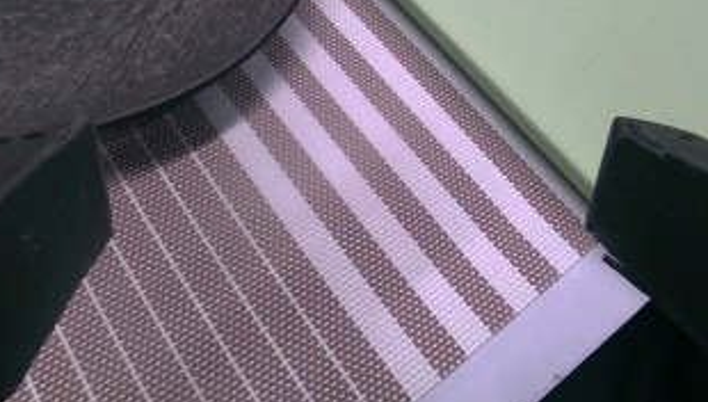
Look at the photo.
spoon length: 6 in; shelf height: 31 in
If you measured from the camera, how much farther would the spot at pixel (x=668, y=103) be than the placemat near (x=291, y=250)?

0.049 m, approximately.

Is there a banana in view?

No

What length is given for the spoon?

6 in

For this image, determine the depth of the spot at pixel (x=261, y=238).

The depth is 0.169 m.

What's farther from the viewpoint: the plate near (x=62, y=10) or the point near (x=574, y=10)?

Farther: the point near (x=574, y=10)

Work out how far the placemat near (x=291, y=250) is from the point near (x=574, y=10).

Estimated: 0.171 m.

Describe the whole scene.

A brown and whitish striped woven mat fills the middle of the view, with a dark, rounded object resting on it at the upper left. A flat pale green surface is at the upper right. Two black gripper fingers come in from the left and right edges.

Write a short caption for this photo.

Striped woven mat between gripper fingers

